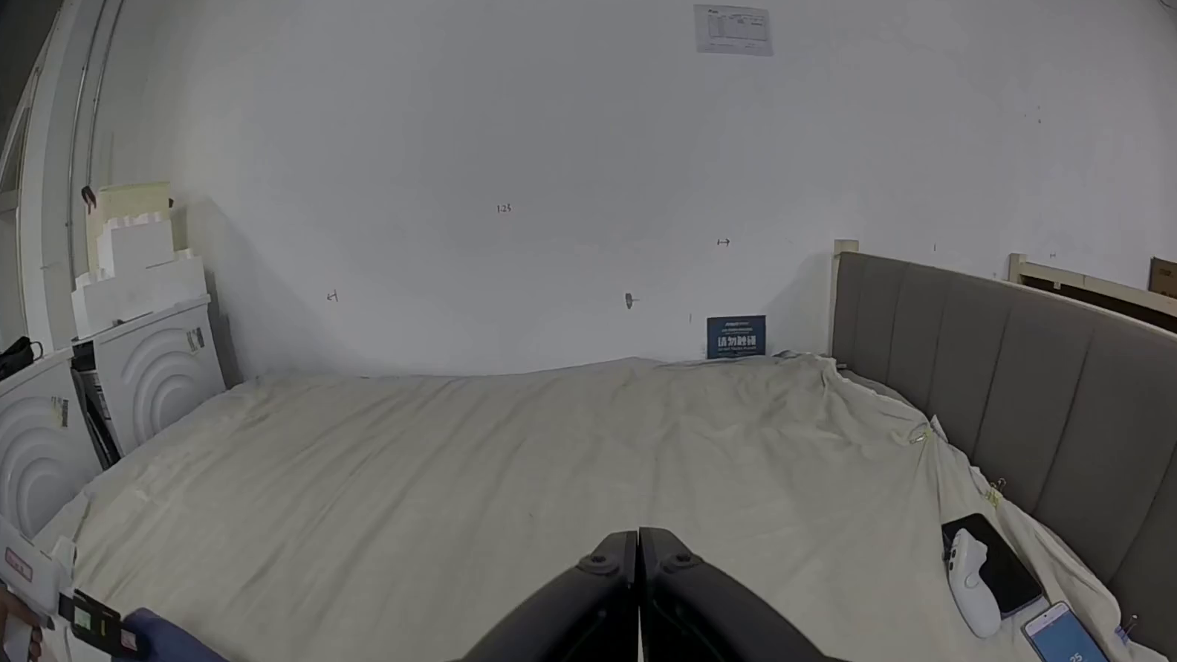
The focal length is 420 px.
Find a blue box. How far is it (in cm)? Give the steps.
Location: (727, 335)
Endpoints: (707, 338), (765, 336)
Apparent size = √((765 − 707)² + (338 − 336)²) = 58 px
True size ≈ 17.6 cm
Depth = focal length × true size ÷ apparent size = 420 × 17.6 ÷ 58 = 127.4 cm
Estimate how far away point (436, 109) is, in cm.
100.6
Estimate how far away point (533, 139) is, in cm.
105.4
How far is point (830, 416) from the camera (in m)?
0.766
